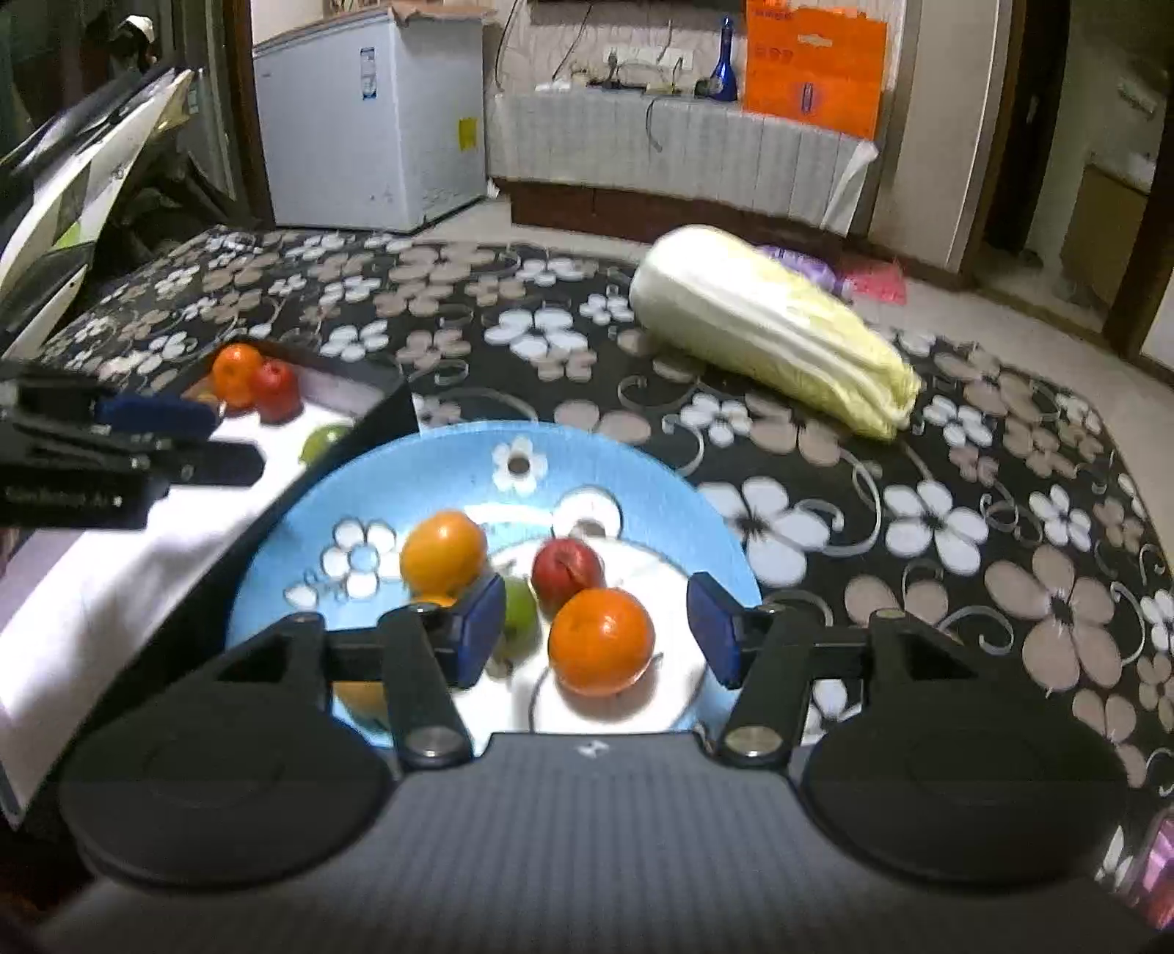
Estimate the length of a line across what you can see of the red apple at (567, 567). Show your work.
Real size: about 2.8 cm
Edges: (534, 587), (595, 552)
Size in the image = sqrt((595 - 534)^2 + (587 - 552)^2) = 70 px
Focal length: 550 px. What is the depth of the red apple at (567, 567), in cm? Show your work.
Depth = focal length * real size / size in the image = 550 * 2.8 / 70 = 22.0 cm
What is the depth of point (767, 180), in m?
1.449
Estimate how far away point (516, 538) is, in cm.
24.9
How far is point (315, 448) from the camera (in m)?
0.259
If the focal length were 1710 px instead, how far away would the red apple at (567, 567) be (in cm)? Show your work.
Depth = focal length * real size / size in the image = 1710 * 2.8 / 70 = 68.4 cm
